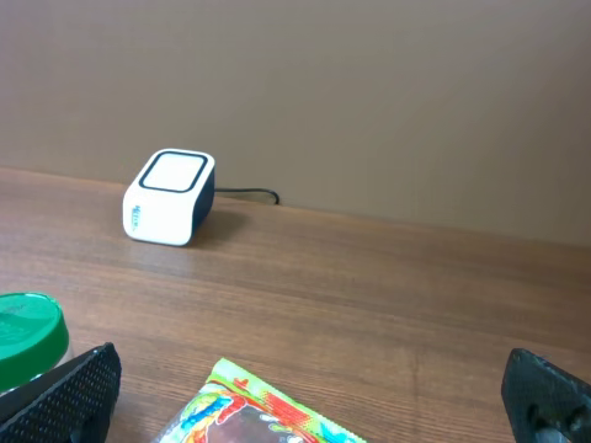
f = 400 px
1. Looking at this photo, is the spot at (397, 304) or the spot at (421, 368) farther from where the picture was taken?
spot at (397, 304)
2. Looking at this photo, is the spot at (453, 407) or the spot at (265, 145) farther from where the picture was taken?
spot at (265, 145)
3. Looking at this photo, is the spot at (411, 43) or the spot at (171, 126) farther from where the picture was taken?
spot at (171, 126)
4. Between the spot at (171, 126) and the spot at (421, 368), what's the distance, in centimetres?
49.2
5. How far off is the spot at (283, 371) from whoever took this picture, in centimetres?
33.2
